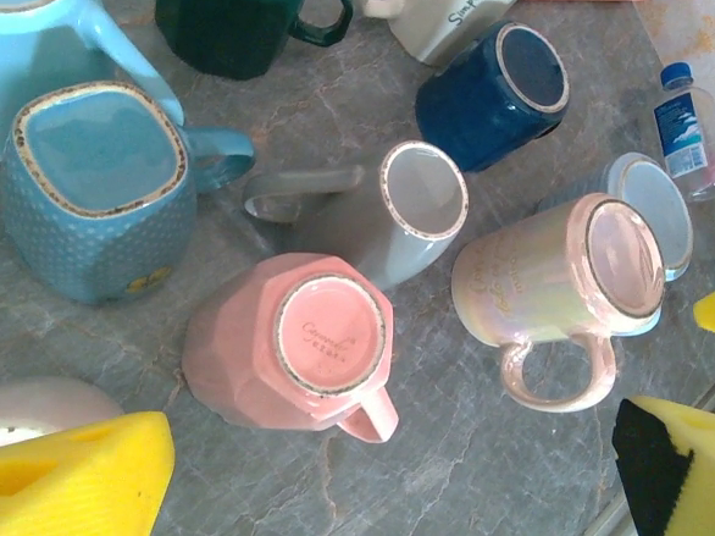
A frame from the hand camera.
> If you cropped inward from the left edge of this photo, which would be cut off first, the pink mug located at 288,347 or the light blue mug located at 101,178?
the light blue mug
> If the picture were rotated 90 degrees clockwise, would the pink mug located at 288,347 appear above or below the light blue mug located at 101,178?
below
